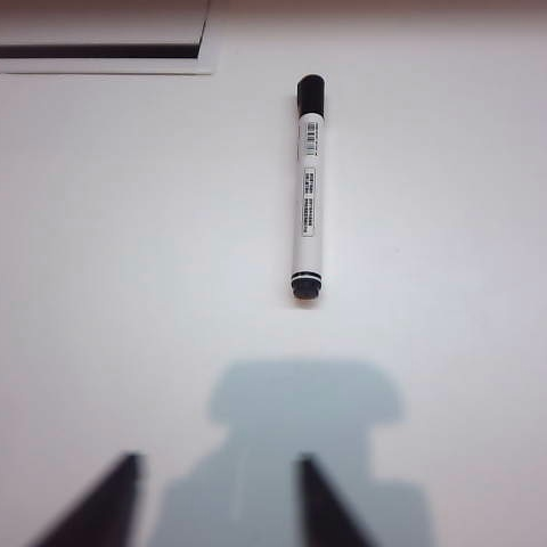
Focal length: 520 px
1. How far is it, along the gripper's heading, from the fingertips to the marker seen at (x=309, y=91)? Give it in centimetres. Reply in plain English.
Moving straight along its axis, the tool tip reaches the level of the marker seen at (x=309, y=91) after 26.0cm.
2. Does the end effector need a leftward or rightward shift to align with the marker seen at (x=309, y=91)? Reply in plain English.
To grasp the marker seen at (x=309, y=91), the jaws have to slide right.
